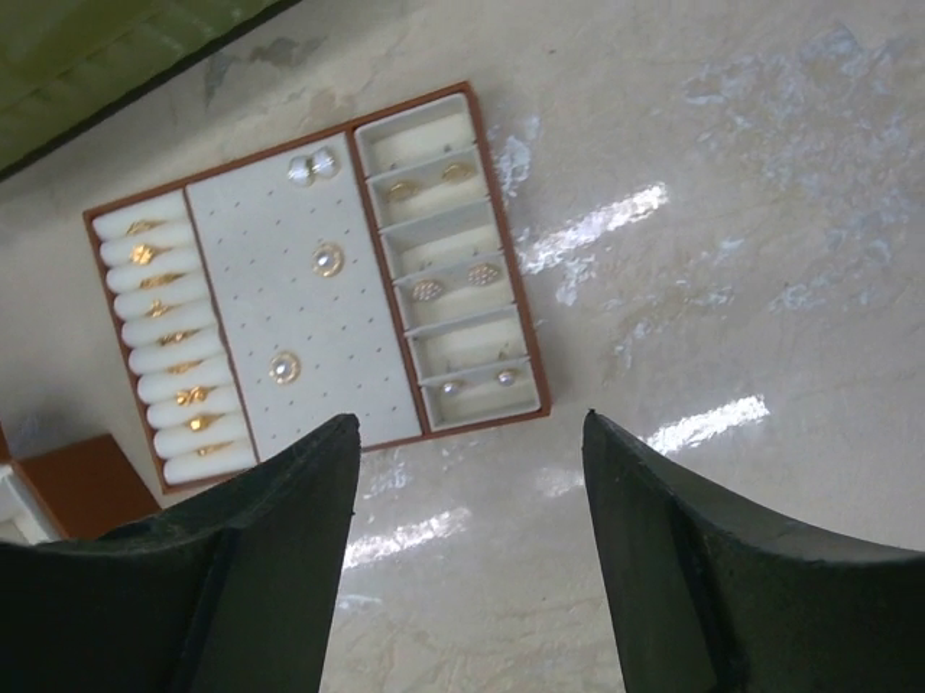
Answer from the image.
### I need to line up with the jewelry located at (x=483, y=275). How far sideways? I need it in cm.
right 0.6

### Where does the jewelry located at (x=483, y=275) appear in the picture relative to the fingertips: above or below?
above

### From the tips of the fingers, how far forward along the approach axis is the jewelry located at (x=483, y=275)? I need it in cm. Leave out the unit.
11.7

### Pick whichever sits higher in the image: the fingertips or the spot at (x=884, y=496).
the fingertips

